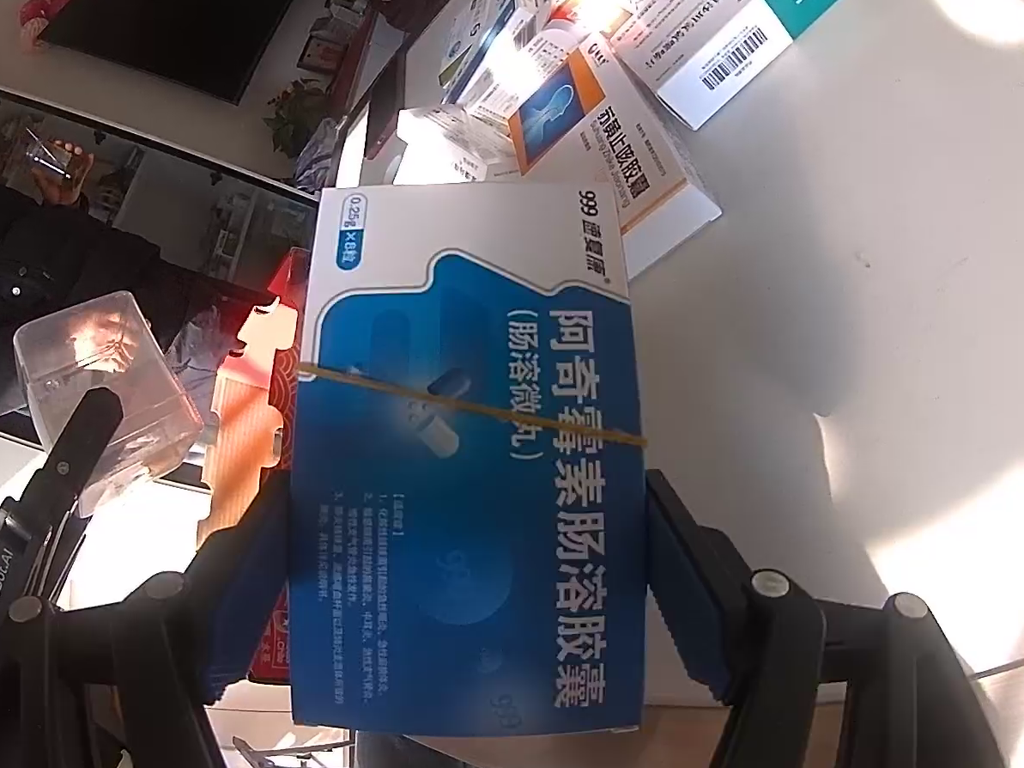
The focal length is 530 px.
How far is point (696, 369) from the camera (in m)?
0.178
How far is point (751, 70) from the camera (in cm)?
17.7
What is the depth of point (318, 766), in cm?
81.6
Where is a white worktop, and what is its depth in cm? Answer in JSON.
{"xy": [899, 291], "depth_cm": 11.9}
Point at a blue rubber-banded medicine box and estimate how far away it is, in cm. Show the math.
Pixel: (469, 446)
Opposite edges: (293, 459), (643, 459)
Apparent size = 643 - 293 = 350 px
Actual size ≈ 7.2 cm
Distance = focal length × actual size / apparent size = 530 × 7.2 / 350 = 10.9 cm
